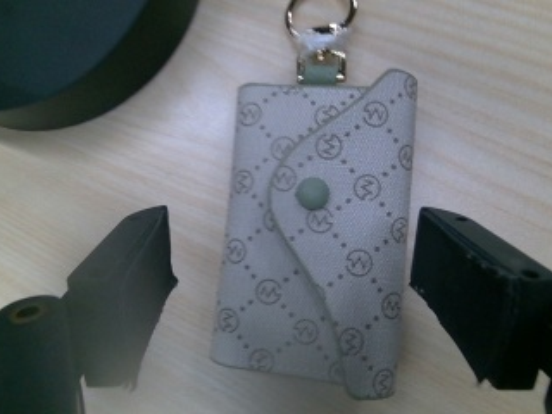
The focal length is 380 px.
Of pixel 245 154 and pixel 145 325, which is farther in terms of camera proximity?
pixel 245 154

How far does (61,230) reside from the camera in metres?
0.158

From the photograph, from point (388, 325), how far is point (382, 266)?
0.74 inches

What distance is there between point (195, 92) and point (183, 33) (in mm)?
26

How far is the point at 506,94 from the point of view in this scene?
0.143 metres

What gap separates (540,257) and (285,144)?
0.332ft

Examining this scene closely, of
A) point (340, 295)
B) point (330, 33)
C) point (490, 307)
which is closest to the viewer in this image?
point (490, 307)

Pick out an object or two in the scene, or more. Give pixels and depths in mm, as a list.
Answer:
- grey patterned key pouch [319, 240]: 120 mm

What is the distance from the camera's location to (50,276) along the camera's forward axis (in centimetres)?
15.7

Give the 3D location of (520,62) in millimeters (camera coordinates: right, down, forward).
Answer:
(91, -54, 144)

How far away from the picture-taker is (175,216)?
0.154 meters

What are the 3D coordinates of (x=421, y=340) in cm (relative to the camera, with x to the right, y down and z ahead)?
(5.4, 5.0, 14.2)

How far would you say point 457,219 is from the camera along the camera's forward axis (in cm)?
9.1

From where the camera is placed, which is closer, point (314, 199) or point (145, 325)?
point (145, 325)

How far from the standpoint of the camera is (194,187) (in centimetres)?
15.3

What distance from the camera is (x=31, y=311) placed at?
0.063 metres

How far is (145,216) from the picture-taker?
0.298 ft
